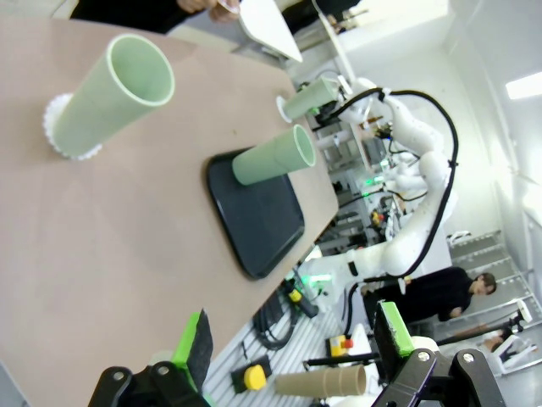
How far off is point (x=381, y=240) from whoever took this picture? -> Roughly 253 cm.
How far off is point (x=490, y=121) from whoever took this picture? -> Roughly 349 cm.
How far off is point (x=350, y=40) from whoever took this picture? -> Roughly 339 cm.
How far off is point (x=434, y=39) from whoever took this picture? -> Roughly 362 cm.
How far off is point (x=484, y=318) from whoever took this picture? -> Roughly 305 cm.
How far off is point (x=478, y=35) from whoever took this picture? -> Roughly 281 cm.
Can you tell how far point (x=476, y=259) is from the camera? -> Looks like 409 cm.
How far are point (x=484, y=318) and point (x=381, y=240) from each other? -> approx 213 cm
